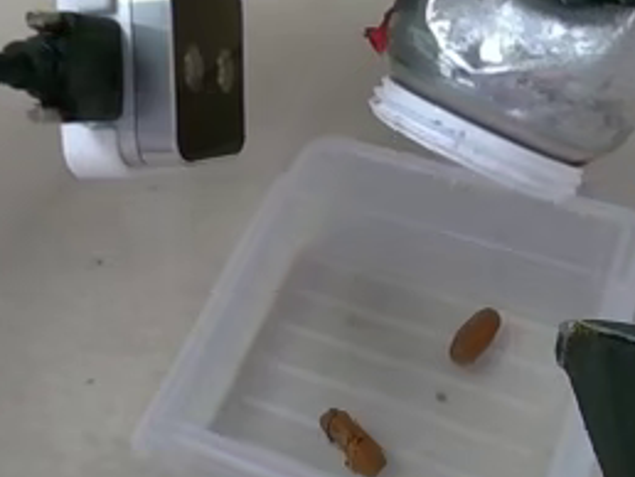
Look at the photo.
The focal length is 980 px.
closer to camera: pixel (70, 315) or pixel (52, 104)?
Between pixel (52, 104) and pixel (70, 315), the nearer to the camera turns out to be pixel (52, 104).
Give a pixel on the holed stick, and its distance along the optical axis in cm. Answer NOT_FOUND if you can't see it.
NOT_FOUND
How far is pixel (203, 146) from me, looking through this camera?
In this image, the depth of pixel (203, 146) is roughly 17.8 cm.
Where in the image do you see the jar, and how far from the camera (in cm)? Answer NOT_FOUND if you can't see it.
(530, 57), 16.4 cm
